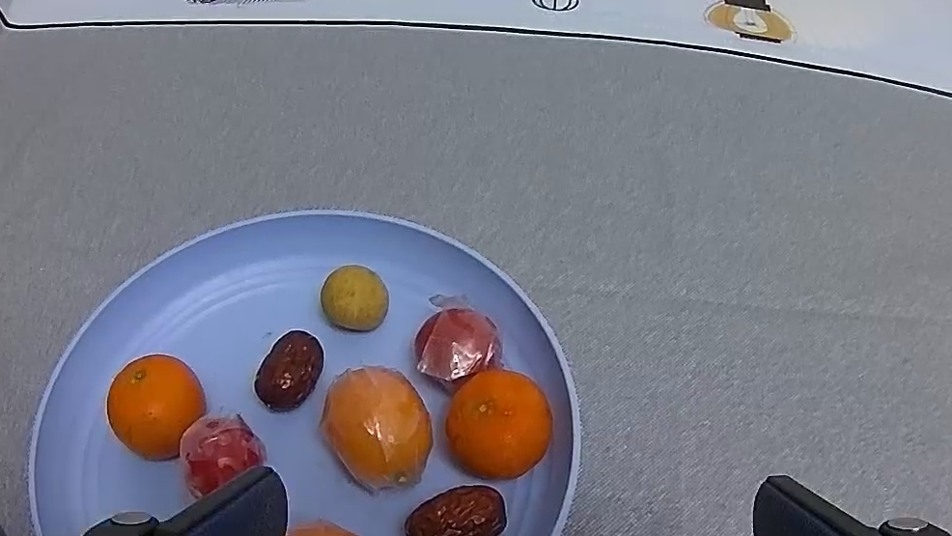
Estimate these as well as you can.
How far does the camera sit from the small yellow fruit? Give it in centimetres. 27.6
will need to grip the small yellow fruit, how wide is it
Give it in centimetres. 2.7
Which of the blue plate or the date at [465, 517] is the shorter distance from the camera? date
